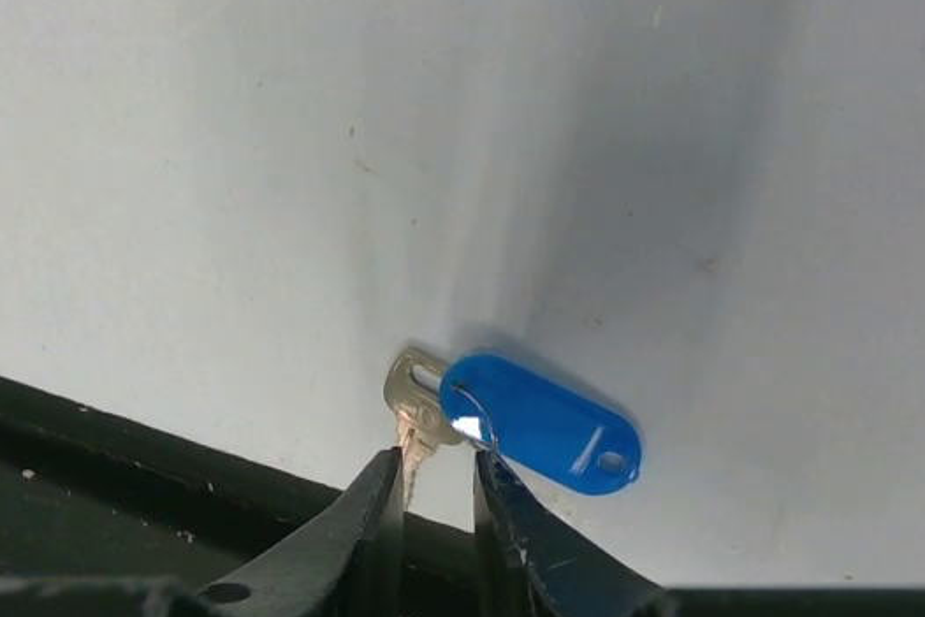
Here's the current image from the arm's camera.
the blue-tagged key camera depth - 15.6 cm
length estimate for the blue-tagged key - 4.8 cm
